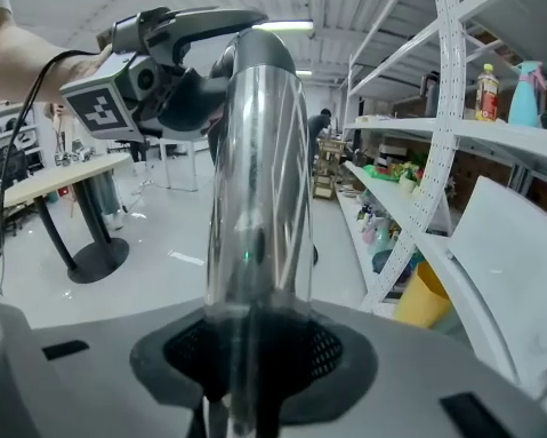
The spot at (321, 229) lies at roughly 1.68 m from the camera.
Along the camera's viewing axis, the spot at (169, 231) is 1.43 m out.
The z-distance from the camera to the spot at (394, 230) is 1.10 m.
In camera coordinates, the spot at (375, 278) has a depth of 0.91 m.
